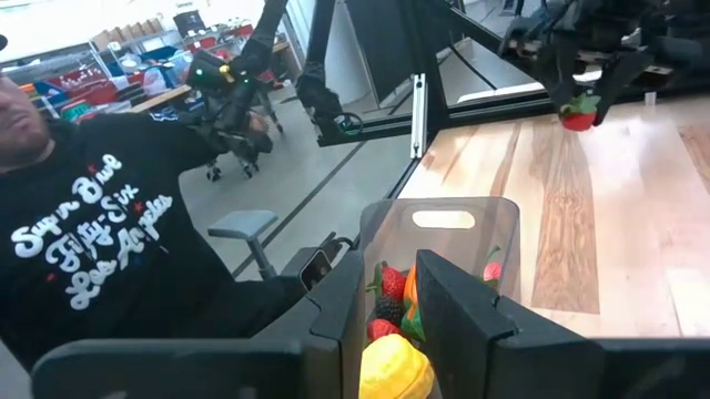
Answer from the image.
What would you say the width of the red toy strawberry at 578,111 is (millimeters)?
Roughly 34 millimeters
Please tell me whether the red toy strawberry at 578,111 or the dark sweatshirt at 114,273 is farther from the camera.
The dark sweatshirt
Give me the direct distance from the red toy strawberry at 578,111 to the dark sweatshirt at 114,273. (in millimeters)
Roughly 801 millimeters
